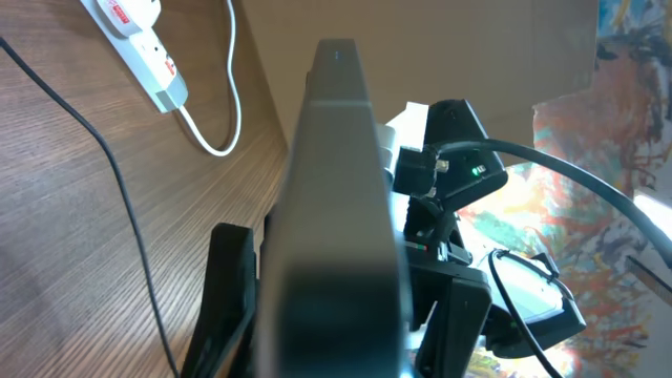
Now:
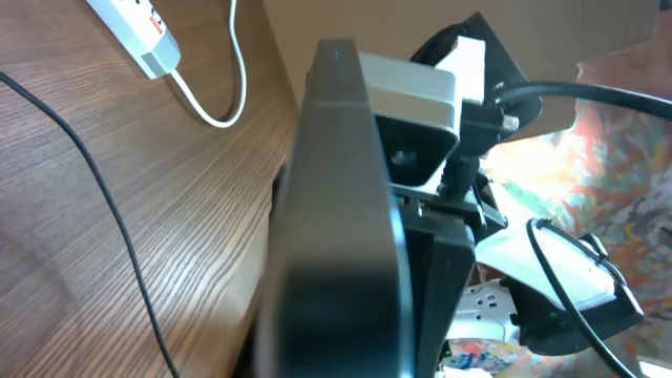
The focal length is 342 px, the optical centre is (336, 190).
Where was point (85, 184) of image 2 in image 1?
[107, 201]
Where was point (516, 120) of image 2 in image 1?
moved
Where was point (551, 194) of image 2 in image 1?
[525, 224]
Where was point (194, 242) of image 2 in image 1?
[194, 257]
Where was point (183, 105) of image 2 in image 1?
[187, 136]
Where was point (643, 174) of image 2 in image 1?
[606, 206]
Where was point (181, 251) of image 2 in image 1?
[182, 265]
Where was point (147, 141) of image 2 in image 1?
[157, 166]
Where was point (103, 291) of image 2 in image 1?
[118, 295]
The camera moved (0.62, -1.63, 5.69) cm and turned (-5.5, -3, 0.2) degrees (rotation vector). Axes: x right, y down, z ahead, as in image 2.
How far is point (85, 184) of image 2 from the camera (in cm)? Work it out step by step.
Match in image 1: (107, 201)
Lens distortion: small
Without the rotation = (107, 201) rotated by (5.5, 3, -0.2) degrees = (132, 169)
Disparity in x = 132 - 85 = 47 px
Pixels from centre = 132 - 336 = -204 px
Depth = (focal length * move right - pixels from centre * move ahead) / disparity = (342 * 0.62 - (-204) * 5.69) / 47 = (212.04 - (-1160.76)) / 47 = 1372.8 / 47 = 29.2 cm
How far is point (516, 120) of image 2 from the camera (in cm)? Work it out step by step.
Match in image 1: it moved, so can't triangulate
Depth: about 20.2 cm
